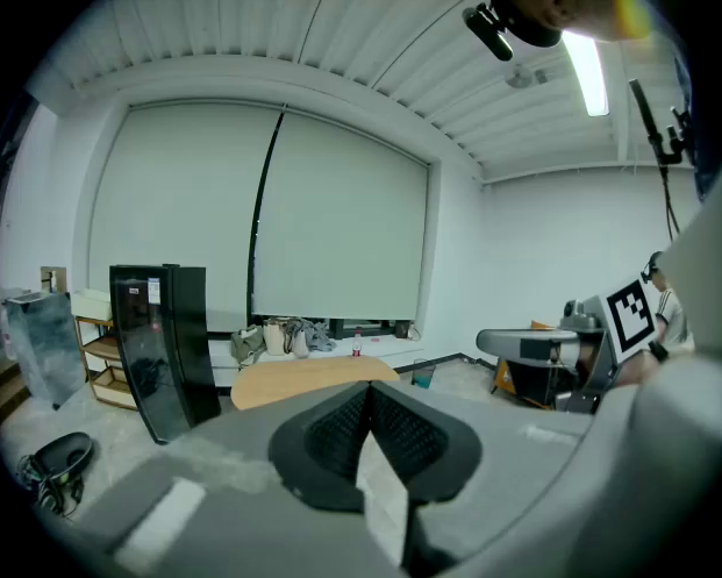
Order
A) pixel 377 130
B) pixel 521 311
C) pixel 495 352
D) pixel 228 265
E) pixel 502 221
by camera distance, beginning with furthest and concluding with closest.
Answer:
pixel 502 221 > pixel 521 311 > pixel 377 130 > pixel 228 265 > pixel 495 352

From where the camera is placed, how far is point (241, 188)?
1.136 metres

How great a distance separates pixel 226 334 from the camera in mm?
1304

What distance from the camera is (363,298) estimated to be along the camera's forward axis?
1739 mm

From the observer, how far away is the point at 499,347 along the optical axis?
0.521ft

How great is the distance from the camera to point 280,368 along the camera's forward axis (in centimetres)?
97.9

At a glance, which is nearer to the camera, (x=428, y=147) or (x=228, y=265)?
(x=228, y=265)

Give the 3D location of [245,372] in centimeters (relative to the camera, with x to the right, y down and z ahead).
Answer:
(-66.6, 48.2, 85.1)

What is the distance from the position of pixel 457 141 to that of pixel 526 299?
85.89 inches

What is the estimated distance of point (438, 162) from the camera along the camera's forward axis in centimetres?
172.8

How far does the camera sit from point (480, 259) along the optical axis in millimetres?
2180

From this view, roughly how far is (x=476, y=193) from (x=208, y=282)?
10.622 ft

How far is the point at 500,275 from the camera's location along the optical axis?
79.08 inches

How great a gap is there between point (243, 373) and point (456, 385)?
1.929m

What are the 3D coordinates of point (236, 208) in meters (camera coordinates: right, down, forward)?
(-0.980, -0.634, 1.148)

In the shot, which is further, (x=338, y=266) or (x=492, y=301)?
(x=492, y=301)

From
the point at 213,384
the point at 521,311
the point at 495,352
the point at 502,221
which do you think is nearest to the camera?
the point at 495,352

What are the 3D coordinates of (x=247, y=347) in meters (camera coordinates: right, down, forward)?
(-0.838, 0.426, 1.125)

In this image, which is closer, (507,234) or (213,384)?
(213,384)

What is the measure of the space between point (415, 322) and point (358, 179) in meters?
1.658

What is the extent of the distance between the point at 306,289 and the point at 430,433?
5.064 ft

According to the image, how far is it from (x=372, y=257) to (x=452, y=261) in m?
0.995

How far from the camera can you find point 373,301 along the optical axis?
179.4 cm
